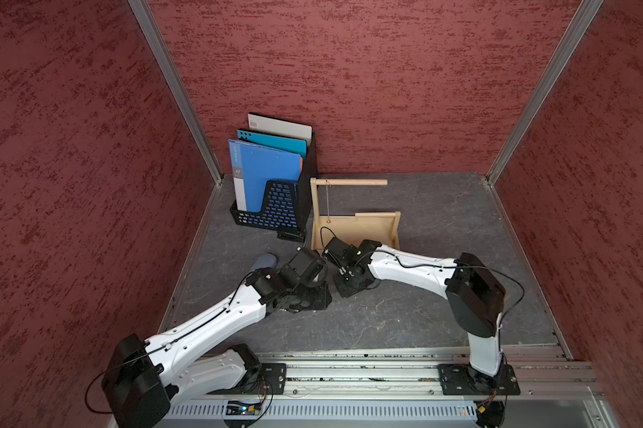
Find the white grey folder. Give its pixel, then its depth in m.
(268, 125), 0.998 m
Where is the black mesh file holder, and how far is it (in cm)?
(288, 208), 94.2 cm
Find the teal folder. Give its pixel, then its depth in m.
(277, 142), 0.919 m
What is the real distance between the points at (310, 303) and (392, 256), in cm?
23.2
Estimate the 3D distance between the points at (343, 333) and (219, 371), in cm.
36.2
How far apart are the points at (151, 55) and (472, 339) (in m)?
1.121
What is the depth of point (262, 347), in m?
0.806
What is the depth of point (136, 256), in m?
0.779
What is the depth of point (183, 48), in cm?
86.5
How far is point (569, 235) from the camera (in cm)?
85.0
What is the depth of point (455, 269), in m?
0.510
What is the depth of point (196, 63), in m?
0.899
